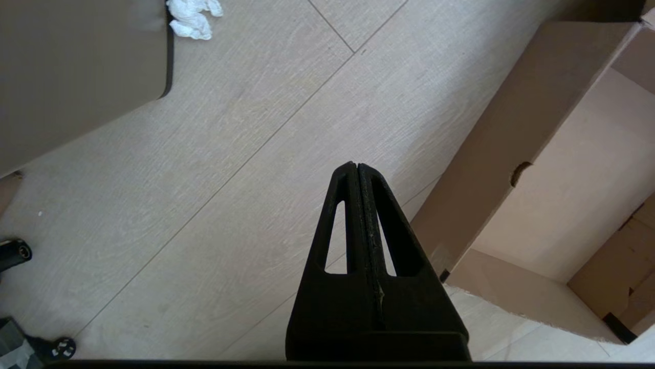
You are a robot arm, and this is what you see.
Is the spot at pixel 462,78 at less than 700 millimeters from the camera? yes
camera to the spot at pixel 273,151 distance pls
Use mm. 444
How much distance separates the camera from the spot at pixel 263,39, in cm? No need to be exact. 38
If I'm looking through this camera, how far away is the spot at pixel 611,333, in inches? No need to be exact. 19
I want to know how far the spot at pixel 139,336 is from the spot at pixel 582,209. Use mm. 757
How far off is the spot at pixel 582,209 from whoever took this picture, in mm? 515
